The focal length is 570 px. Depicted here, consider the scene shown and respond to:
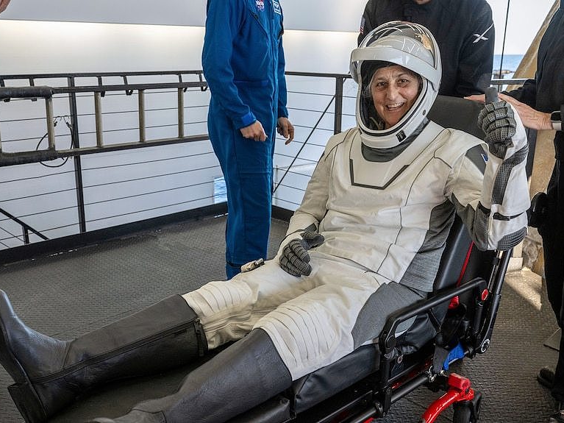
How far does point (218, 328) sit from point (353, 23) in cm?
552

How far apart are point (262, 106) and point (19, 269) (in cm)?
174

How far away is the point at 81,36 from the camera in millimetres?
4743

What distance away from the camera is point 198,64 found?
555cm

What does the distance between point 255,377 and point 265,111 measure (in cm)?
142

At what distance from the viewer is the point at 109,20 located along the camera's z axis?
178 inches

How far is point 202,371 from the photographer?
1314 mm

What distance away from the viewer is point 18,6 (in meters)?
3.94

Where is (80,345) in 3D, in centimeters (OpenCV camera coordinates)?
(-51, 34, 143)

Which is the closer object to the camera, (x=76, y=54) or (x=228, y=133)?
(x=228, y=133)

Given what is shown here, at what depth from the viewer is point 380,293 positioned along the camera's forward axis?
5.15ft

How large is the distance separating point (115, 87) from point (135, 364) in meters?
2.31

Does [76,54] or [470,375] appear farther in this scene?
[76,54]

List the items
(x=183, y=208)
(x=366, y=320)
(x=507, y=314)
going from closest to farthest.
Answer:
(x=366, y=320), (x=507, y=314), (x=183, y=208)

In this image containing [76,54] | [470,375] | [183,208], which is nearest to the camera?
[470,375]

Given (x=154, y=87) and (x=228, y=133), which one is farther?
(x=154, y=87)

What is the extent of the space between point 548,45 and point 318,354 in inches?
50.1

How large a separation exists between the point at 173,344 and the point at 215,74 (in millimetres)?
1174

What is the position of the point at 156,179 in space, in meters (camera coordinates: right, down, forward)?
(-1.28, -0.32, 5.85)

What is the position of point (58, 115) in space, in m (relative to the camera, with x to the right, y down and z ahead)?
(-1.89, -0.81, 4.82)

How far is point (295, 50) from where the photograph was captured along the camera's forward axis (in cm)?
635

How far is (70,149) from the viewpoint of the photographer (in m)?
3.29

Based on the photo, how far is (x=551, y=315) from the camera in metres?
2.73
